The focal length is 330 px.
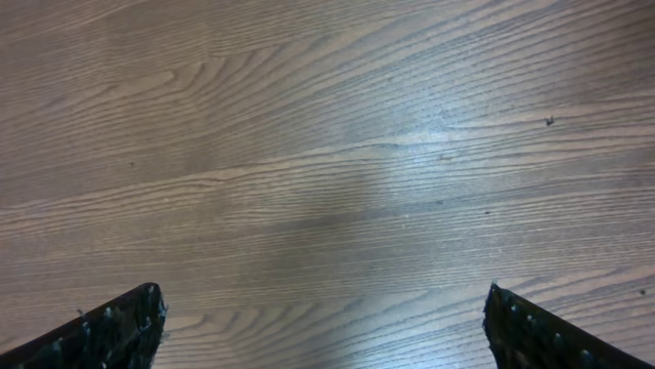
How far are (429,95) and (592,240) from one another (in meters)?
0.212

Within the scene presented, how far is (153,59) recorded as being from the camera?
38.5 centimetres

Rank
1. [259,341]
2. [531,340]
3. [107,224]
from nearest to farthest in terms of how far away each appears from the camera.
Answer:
1. [531,340]
2. [259,341]
3. [107,224]

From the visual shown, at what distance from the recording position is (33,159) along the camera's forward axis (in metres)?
0.412

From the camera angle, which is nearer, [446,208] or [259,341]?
[446,208]

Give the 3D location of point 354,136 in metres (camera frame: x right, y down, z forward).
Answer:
(0.027, -0.051, 0.352)

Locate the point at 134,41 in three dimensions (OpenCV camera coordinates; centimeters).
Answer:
(-22.9, -17.0, 38.9)

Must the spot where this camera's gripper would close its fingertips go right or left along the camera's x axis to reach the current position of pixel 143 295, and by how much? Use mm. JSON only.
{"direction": "left", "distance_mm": 47}

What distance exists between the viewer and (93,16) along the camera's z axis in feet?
1.300

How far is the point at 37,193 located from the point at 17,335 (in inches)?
7.28

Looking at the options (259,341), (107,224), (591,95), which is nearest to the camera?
(591,95)

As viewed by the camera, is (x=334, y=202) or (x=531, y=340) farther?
(x=334, y=202)

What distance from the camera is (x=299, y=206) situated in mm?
362

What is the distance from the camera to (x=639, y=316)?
12.43 inches

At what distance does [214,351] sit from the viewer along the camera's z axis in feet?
1.253

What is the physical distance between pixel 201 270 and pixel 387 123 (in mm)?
266

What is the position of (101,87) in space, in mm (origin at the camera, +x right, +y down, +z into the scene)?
(-273, -117, 396)

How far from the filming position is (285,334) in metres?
0.369

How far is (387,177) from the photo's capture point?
1.142 ft

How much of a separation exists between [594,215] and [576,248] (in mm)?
36

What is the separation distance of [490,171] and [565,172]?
2.75 inches

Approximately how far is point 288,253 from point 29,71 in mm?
396

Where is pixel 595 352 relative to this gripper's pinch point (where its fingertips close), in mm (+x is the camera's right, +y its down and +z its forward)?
(49, -4, -36)

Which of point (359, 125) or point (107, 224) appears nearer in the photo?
point (359, 125)

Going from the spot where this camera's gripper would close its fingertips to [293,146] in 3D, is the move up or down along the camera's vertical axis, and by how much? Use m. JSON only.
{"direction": "up", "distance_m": 0.076}

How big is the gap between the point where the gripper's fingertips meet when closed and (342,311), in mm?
282

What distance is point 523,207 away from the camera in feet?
1.080
